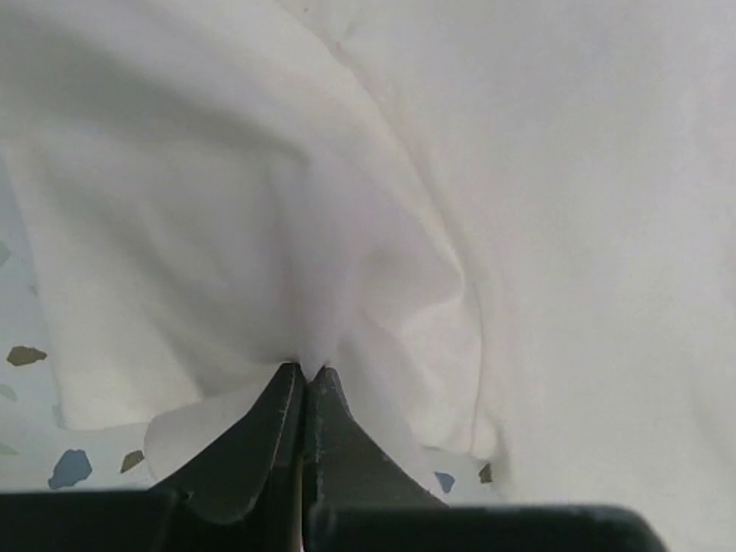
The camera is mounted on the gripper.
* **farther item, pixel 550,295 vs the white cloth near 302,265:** Pixel 550,295
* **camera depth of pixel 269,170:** 15 centimetres
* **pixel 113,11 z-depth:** 14 centimetres
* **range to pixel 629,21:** 17 centimetres
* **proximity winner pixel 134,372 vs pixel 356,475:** Pixel 356,475
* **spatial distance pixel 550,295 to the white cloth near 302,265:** 9 centimetres
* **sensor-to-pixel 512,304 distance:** 20 centimetres
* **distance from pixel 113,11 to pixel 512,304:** 15 centimetres
